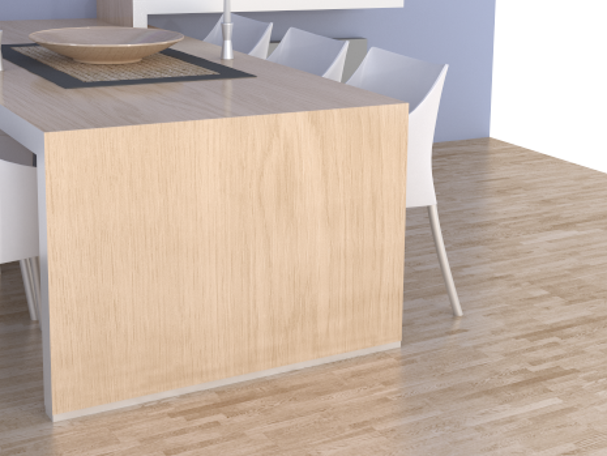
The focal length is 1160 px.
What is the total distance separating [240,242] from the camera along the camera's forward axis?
3.05m

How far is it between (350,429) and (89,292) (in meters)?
0.72

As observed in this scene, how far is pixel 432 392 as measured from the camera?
308cm

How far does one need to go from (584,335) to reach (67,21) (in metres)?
2.65

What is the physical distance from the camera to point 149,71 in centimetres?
365

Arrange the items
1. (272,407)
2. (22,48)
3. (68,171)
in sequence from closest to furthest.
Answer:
(68,171) < (272,407) < (22,48)

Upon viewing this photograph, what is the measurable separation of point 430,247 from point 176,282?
1544mm

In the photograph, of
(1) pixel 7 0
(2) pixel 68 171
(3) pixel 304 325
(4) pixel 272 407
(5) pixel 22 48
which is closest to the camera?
(2) pixel 68 171

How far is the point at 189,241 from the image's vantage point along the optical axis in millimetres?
2982

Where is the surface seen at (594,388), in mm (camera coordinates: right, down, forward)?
(782, 432, 3099)

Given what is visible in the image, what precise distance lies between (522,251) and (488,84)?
6.97 ft

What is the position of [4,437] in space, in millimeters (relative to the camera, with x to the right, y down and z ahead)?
(-697, 486, 2869)

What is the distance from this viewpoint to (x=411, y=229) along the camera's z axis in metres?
4.55

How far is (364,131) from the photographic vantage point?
10.3 ft

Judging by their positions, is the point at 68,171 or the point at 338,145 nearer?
the point at 68,171

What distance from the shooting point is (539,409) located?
2979mm

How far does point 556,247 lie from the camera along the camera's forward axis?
4.33 metres

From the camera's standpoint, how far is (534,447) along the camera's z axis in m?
2.78

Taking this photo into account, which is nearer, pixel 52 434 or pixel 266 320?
pixel 52 434

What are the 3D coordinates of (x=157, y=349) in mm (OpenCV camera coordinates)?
(-365, 303, 3020)

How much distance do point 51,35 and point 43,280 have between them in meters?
1.33

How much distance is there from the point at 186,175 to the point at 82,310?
41 centimetres

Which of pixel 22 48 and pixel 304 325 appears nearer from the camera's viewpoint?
pixel 304 325
